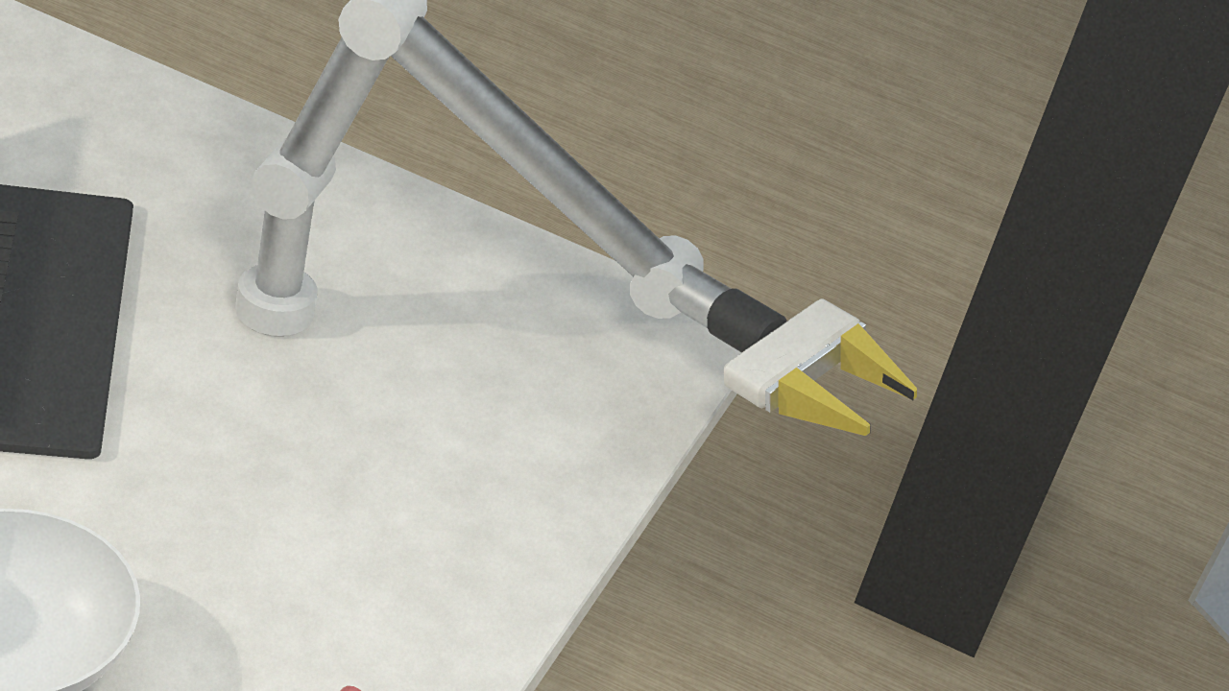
distance from camera to pixel (552, 131)?
3.51 m

Find out if pixel (155, 41) is farther than 1.4 m from the camera
yes

Judging from the image, how far is pixel (331, 66) from pixel (427, 310)?
0.31 m

